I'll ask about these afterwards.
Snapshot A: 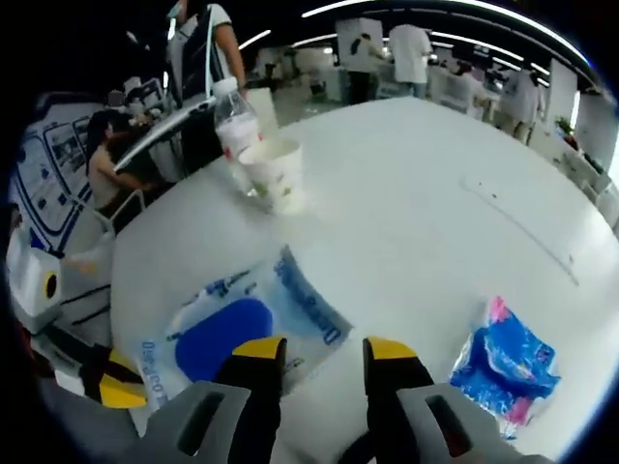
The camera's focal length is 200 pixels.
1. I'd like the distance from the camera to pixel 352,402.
116 mm
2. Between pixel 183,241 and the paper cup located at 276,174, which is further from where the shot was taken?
pixel 183,241
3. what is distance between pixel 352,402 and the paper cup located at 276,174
219 mm
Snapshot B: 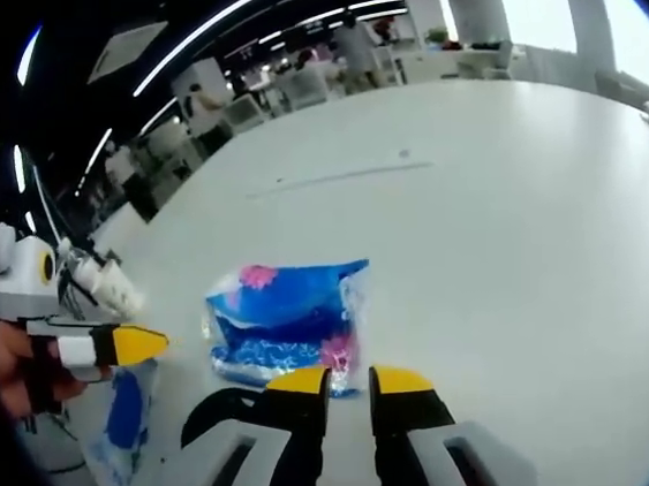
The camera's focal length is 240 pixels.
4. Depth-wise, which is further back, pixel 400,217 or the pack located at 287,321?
pixel 400,217
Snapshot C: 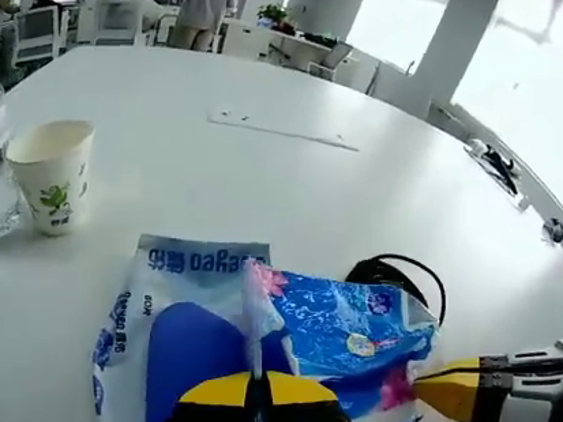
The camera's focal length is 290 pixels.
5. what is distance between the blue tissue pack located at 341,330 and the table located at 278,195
201 mm
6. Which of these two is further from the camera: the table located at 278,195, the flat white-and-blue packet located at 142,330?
the table
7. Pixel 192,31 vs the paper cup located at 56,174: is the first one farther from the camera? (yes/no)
yes
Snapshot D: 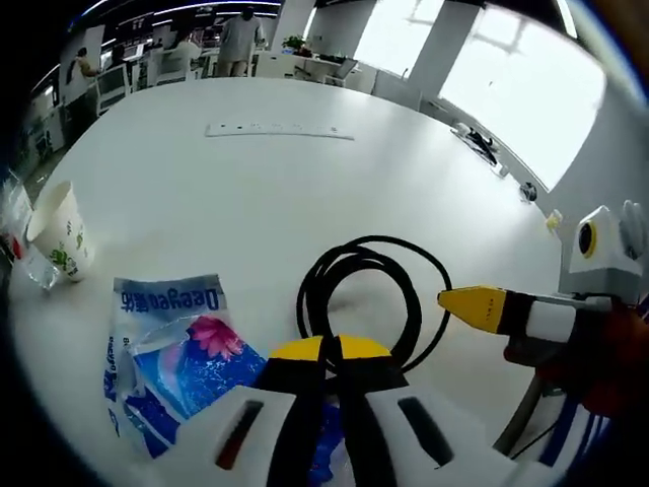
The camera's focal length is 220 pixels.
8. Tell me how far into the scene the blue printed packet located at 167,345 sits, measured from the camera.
85 mm
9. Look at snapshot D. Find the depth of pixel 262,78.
635 mm
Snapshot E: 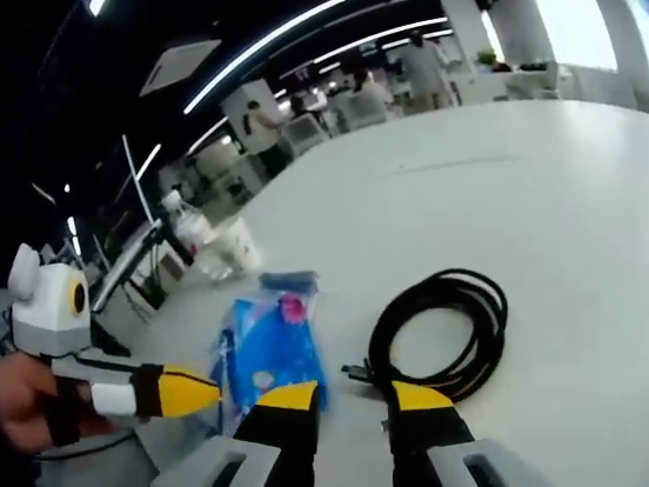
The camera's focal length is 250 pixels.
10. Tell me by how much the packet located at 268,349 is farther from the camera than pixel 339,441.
75 mm
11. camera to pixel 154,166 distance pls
3765 mm
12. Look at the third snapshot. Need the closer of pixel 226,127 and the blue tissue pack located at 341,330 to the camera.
the blue tissue pack located at 341,330
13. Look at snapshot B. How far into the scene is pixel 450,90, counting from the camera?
501 mm
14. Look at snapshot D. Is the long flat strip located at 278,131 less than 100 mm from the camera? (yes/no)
no
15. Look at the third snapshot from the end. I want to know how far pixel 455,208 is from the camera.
525 mm
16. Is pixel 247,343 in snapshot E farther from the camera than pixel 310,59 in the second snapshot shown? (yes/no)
no
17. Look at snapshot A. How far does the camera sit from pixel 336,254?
206 mm
